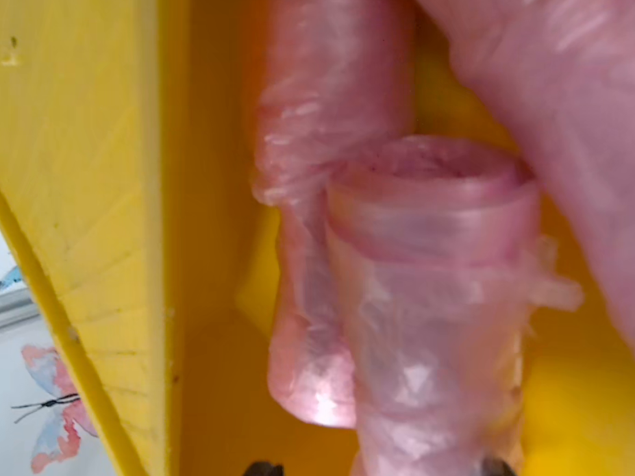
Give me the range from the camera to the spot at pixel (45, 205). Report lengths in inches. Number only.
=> 5.8
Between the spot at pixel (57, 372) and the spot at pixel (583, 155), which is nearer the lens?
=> spot at pixel (583, 155)
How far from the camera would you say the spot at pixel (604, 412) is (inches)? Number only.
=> 3.9
